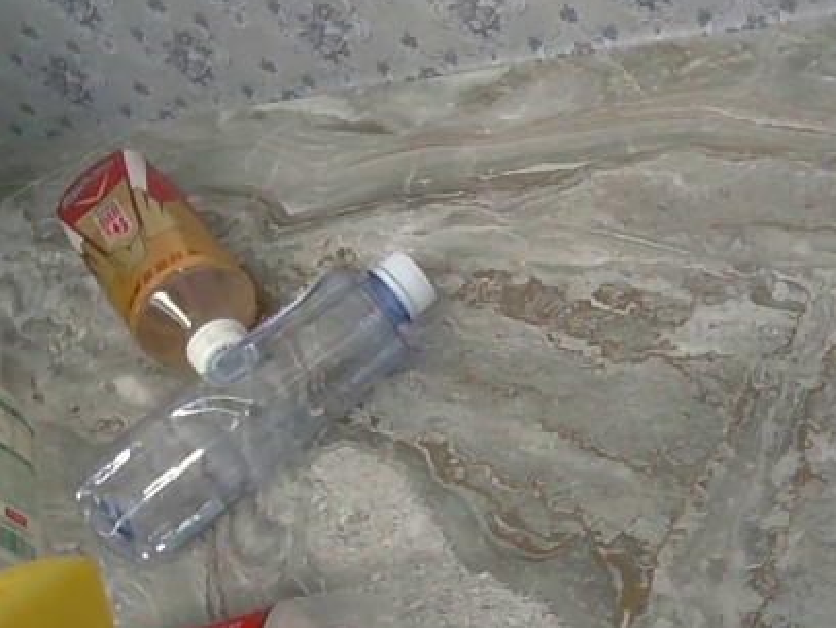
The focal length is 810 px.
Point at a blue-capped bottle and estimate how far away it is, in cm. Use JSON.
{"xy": [200, 449], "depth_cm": 34.9}
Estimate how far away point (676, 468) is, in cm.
33.0
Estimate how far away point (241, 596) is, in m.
0.345
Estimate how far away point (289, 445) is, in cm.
37.5
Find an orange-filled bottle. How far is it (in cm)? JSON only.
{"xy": [184, 295], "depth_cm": 40.0}
